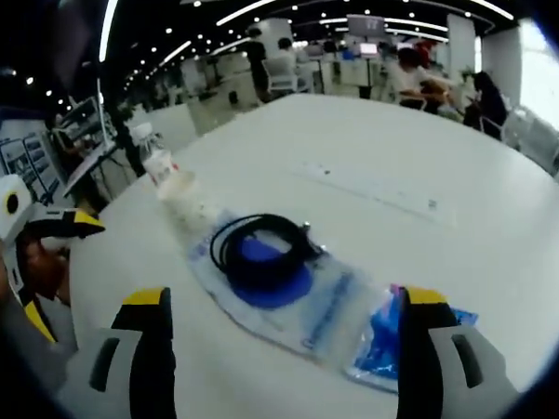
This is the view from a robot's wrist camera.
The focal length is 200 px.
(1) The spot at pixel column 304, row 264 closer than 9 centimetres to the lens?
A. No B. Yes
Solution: A.
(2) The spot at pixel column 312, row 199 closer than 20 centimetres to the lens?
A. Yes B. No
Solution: B.
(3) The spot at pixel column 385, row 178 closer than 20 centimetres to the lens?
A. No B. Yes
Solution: A.
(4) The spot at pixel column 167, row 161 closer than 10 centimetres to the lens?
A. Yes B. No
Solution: B.
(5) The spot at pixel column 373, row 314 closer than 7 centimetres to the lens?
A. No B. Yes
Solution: A.
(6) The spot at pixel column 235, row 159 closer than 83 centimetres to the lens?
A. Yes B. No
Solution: A.
